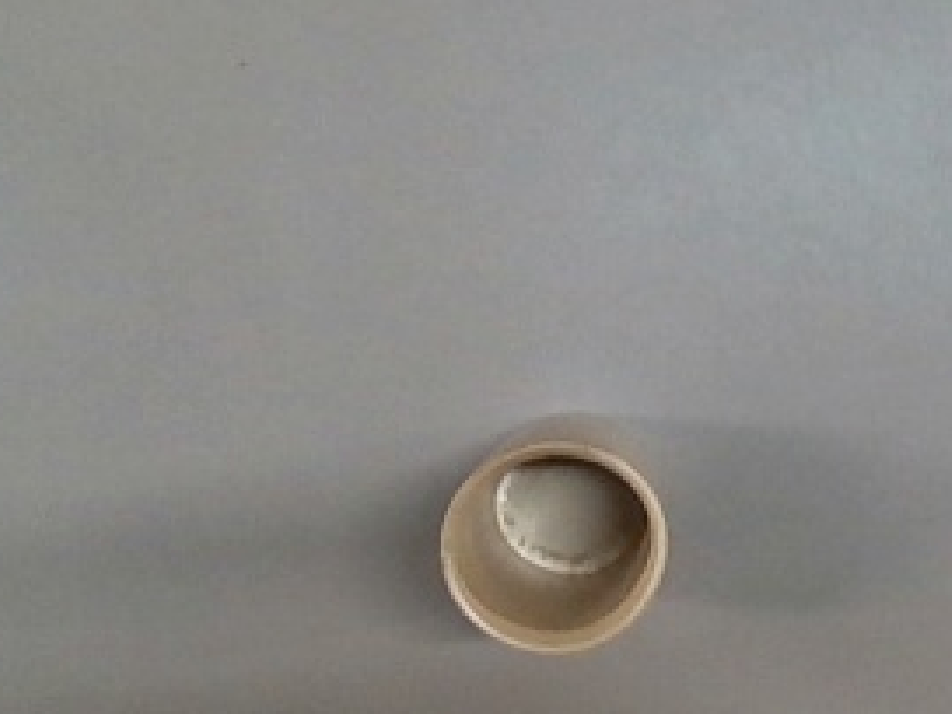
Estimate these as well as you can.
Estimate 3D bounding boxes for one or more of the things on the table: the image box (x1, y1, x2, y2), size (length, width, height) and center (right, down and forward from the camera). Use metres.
1. brown cup: [441, 416, 668, 654]; [0.084, 0.079, 0.104]; [0.033, 0.070, 0.560] m

